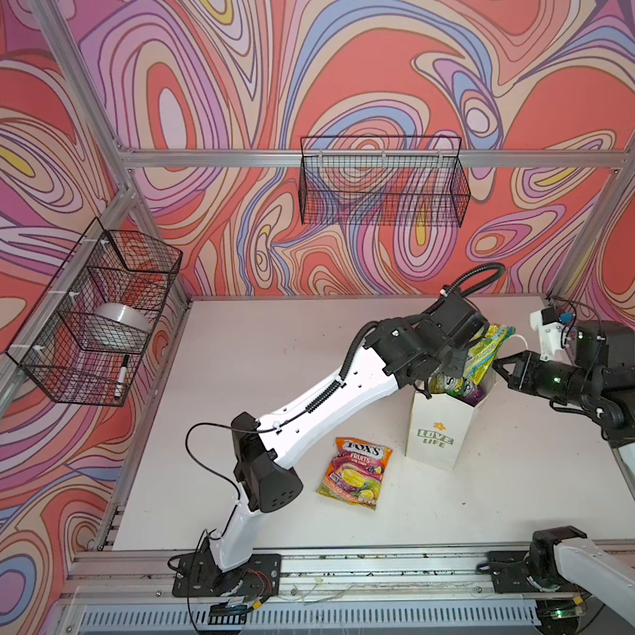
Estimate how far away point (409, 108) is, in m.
0.88
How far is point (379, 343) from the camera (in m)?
0.50
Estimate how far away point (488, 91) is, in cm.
85.1
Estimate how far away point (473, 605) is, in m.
0.72
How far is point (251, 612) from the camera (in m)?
0.71
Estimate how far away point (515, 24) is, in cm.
76.6
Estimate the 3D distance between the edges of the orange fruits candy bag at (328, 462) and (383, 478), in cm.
12.5
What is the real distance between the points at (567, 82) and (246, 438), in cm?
95.9
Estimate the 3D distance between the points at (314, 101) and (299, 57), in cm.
8.4
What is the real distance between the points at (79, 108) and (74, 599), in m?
0.96
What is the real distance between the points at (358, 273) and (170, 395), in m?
0.65
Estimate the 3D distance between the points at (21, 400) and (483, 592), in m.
0.90
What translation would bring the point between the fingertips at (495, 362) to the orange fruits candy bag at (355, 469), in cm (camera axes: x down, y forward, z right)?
24.4, 13.8, -25.6
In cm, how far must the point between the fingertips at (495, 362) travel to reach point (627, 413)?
26.4
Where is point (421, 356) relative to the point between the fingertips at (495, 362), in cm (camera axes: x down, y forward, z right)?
-2.4, -22.4, -17.5
